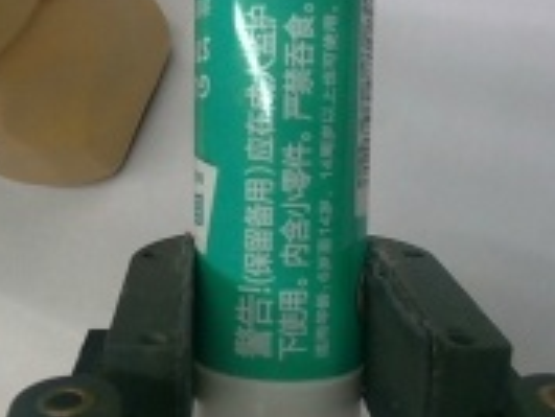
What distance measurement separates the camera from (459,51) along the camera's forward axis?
0.579 feet

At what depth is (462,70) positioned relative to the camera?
0.572 ft

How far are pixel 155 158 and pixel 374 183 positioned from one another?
0.205ft

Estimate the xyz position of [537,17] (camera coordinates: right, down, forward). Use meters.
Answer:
(0.062, -0.046, 0.174)

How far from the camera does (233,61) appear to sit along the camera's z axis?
77 millimetres

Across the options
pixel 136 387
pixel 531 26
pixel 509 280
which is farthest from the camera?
pixel 531 26

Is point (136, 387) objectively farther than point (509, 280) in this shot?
No

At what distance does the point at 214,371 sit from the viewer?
8.5 cm

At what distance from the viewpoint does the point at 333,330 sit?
0.084m

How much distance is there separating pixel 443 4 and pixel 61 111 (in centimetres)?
10.1

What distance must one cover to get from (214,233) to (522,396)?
3.7 cm

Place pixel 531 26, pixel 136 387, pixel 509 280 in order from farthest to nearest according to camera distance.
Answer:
1. pixel 531 26
2. pixel 509 280
3. pixel 136 387

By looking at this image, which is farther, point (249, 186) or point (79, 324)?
point (79, 324)

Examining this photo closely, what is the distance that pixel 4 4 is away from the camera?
0.443 feet

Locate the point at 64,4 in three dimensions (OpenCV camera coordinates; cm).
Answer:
(-4.7, -4.5, 14.9)

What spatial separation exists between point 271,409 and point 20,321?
122 mm

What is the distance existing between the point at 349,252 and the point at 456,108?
9.9cm

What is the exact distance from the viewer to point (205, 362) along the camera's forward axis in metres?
0.085

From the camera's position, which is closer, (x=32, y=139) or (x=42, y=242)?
(x=32, y=139)

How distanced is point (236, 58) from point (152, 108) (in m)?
0.126

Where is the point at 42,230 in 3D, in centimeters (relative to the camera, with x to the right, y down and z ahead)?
(-6.9, 0.6, 19.4)

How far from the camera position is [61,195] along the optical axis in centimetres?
19.7

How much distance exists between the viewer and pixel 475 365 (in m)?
0.070
